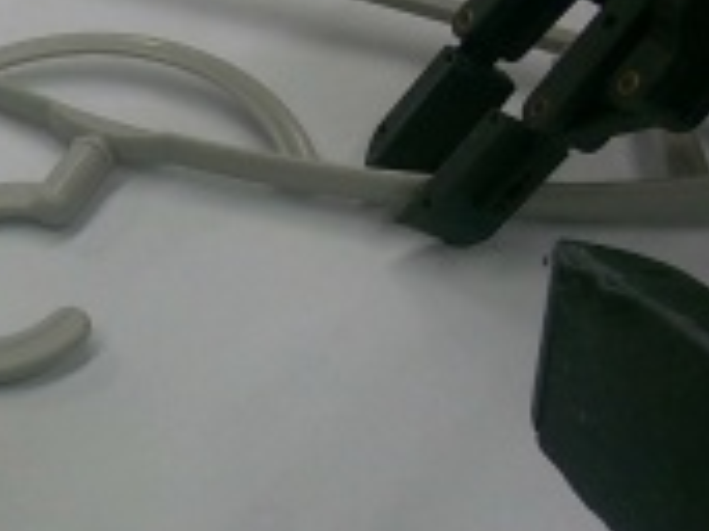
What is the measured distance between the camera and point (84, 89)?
0.938 feet

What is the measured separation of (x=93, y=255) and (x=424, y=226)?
3.51 inches

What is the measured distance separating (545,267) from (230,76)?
0.112 m

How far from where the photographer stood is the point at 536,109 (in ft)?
0.733

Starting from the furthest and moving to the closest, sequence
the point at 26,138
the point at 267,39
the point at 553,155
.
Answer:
the point at 267,39 → the point at 26,138 → the point at 553,155

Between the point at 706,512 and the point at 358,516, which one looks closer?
the point at 706,512

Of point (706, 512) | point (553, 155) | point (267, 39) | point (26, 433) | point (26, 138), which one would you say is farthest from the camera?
point (267, 39)

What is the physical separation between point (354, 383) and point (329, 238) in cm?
4.8

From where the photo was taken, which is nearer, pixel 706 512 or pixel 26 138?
pixel 706 512

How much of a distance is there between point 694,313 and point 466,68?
0.169 meters

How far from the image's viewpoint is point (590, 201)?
0.267 meters

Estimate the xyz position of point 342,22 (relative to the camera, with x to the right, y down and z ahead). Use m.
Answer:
(-0.005, -0.087, 0.327)

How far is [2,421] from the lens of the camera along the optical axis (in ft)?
0.657

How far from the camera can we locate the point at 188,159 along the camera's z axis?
0.260 meters

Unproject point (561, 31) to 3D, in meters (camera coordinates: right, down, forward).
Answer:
(0.063, -0.074, 0.300)

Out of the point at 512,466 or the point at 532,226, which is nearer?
the point at 512,466

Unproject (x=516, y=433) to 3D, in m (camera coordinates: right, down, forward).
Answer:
(0.035, 0.038, 0.221)

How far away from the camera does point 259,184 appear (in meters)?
0.264

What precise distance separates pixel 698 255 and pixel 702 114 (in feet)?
0.214

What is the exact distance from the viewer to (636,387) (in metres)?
0.093

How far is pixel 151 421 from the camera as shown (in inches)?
8.15

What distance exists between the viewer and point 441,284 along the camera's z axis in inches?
9.79

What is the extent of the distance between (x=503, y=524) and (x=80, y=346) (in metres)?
0.105
